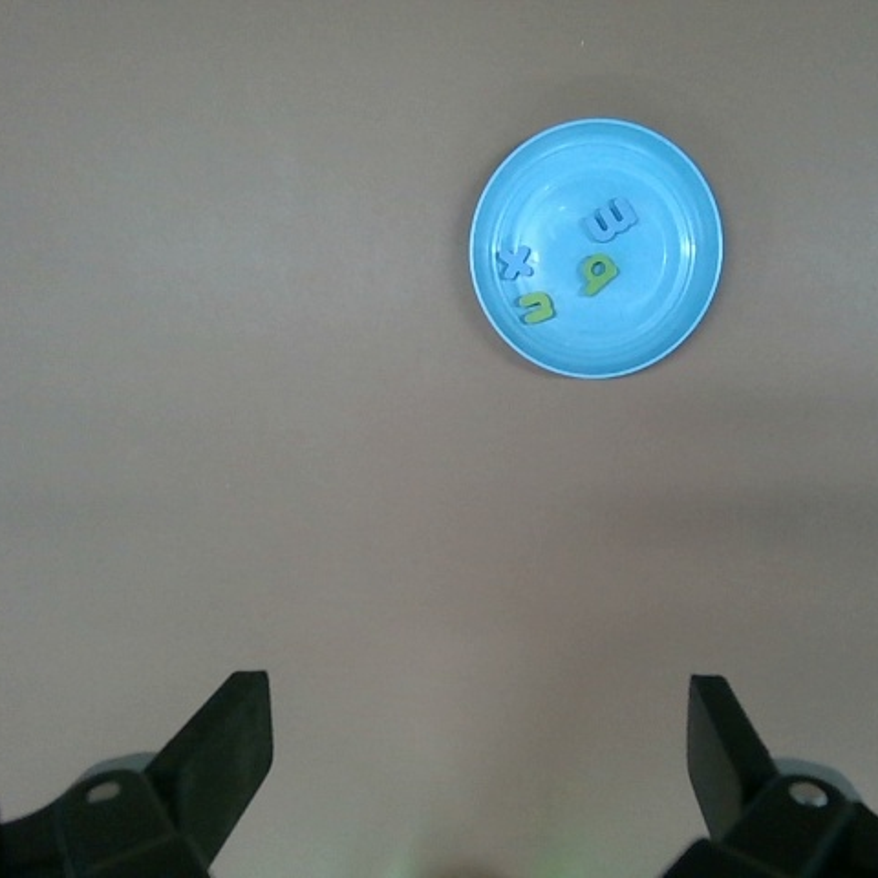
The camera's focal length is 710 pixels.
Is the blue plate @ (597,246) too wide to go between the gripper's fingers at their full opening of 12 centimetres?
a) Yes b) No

a

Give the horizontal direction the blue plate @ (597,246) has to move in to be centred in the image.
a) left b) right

a

